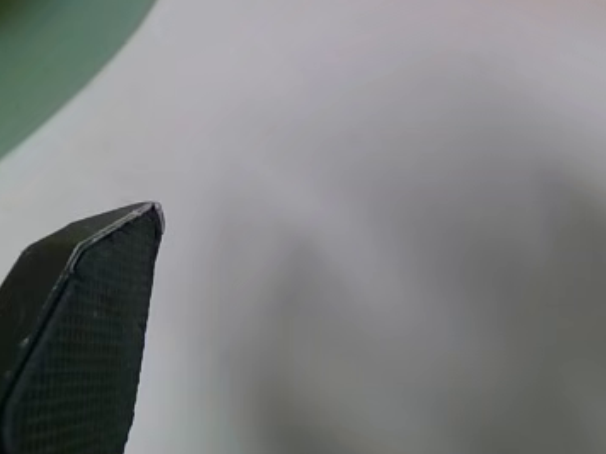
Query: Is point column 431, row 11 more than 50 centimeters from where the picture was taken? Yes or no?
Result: No.
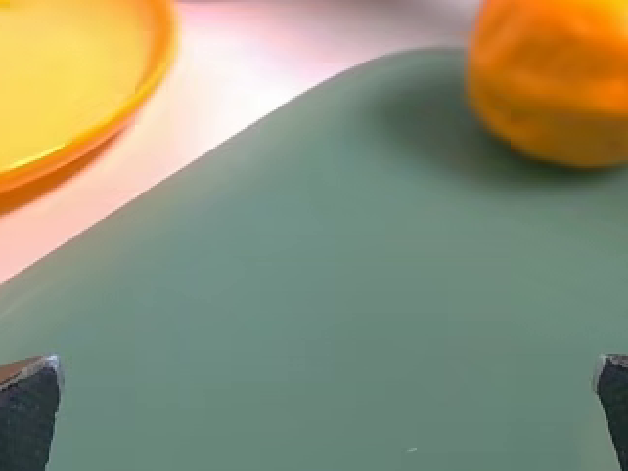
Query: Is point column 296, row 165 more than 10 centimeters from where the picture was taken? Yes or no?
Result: Yes.
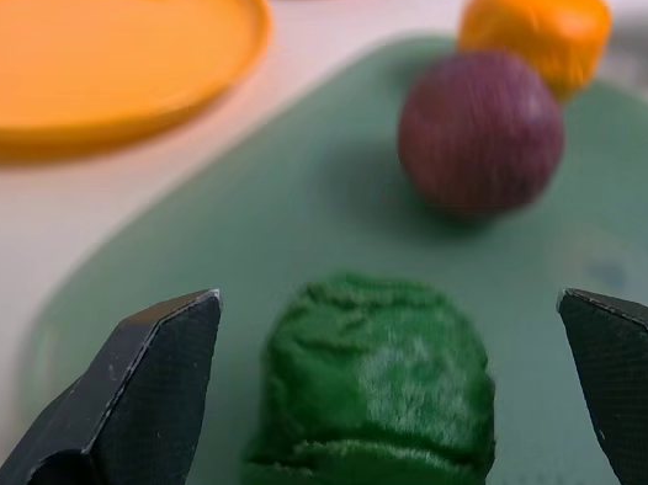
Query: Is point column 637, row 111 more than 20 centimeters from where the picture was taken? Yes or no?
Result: Yes.
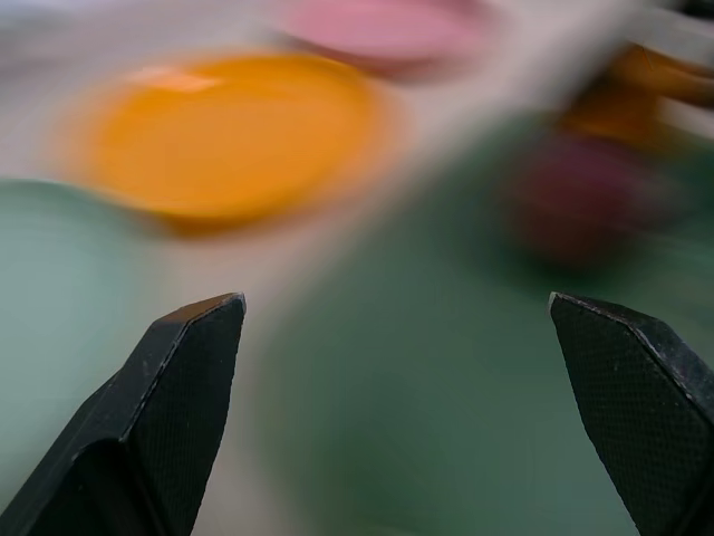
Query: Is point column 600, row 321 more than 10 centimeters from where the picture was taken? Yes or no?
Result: No.
